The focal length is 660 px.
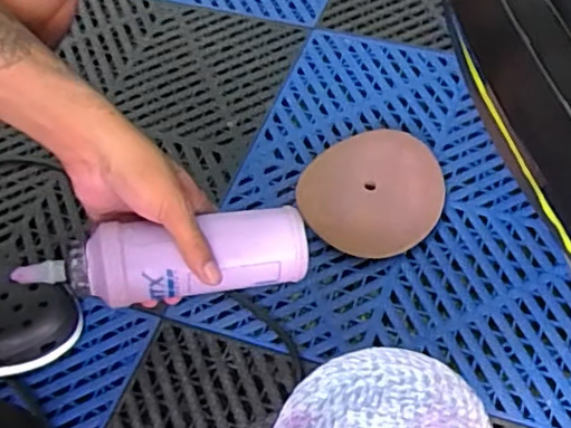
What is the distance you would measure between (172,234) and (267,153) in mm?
285

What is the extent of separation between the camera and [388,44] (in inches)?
31.23

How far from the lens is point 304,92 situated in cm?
78.2

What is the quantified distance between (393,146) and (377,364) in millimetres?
301

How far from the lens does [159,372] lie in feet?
2.08

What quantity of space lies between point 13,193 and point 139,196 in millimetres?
375

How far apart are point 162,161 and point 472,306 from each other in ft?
1.01

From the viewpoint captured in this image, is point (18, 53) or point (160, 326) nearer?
point (18, 53)

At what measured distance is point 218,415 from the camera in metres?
0.60

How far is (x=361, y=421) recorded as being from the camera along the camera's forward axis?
41.4cm

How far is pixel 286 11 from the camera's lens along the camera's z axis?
866 mm

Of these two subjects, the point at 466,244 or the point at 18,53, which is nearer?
the point at 18,53

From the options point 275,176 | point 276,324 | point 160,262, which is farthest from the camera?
point 275,176

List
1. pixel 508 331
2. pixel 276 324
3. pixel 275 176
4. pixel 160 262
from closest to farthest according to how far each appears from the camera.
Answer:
pixel 160 262 → pixel 508 331 → pixel 276 324 → pixel 275 176

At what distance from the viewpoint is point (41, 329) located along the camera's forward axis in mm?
638

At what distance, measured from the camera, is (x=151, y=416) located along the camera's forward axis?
0.61m

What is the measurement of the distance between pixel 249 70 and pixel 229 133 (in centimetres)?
9.4

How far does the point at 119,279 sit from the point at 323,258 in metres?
0.23

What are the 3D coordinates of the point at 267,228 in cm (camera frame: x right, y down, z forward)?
(-1.1, 1.1, 50.3)

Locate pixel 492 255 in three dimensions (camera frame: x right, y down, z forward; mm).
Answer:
(201, 40, 618)

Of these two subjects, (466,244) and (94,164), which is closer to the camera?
(94,164)

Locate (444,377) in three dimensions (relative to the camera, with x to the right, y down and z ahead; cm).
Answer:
(10.4, 10.7, 41.8)

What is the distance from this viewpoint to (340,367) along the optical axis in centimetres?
44.0
